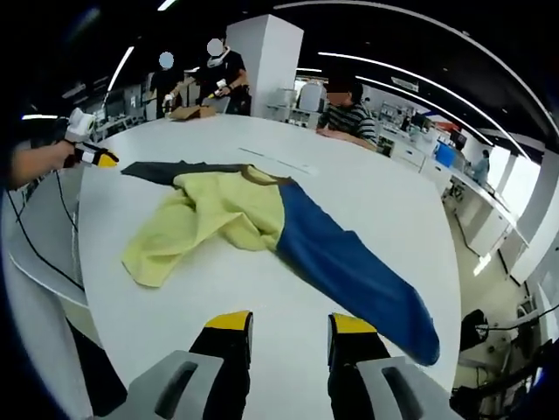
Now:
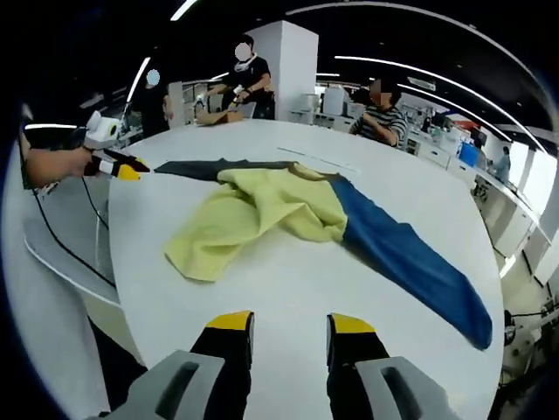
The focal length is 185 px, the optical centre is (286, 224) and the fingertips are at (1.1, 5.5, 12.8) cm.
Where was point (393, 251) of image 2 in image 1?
[329, 262]
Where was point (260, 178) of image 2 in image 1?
[210, 184]
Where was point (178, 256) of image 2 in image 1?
[131, 263]
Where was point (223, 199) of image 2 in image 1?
[175, 205]
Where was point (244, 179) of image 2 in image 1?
[192, 186]
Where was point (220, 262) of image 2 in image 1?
[163, 270]
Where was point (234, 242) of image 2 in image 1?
[176, 252]
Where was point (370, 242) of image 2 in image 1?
[303, 254]
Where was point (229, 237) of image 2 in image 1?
[172, 247]
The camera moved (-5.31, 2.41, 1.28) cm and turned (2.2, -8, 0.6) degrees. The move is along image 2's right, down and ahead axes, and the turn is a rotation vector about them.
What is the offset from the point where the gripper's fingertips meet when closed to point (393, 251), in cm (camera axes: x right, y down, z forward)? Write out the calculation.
In image 1: (329, 262)
Lens distortion: too large to triangulate
Depth by eye ≈ 22.2 cm
Right of the camera ≈ 14.8 cm
Down from the camera ≈ 3.7 cm
From the fingertips = (right, down, depth) - fingertips = (14.8, 3.7, 22.2) - (1.1, 5.5, 12.8) = (13.7, -1.8, 9.4) cm
Between the fingers? no
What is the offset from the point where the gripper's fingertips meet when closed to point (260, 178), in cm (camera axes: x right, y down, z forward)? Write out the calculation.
In image 1: (210, 184)
Lens distortion: too large to triangulate
Depth by eye ≈ 34.7 cm
Right of the camera ≈ -4.9 cm
Down from the camera ≈ -8.9 cm
From the fingertips = (right, down, depth) - fingertips = (-4.9, -8.9, 34.7) - (1.1, 5.5, 12.8) = (-6.0, -14.4, 21.9) cm
Between the fingers? no
